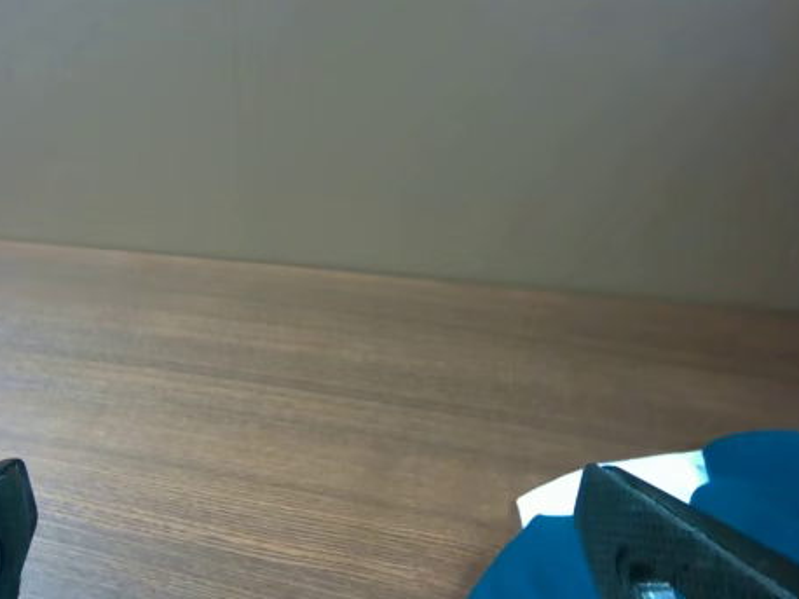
1. Looking at the image, how far left or right of the fingertips is the navy cloth located at [794, 486] in m?
right 0.265 m
2. Along the tool's pointing axis, how far past the tip is the navy cloth located at [794, 486] in m?
0.167 m
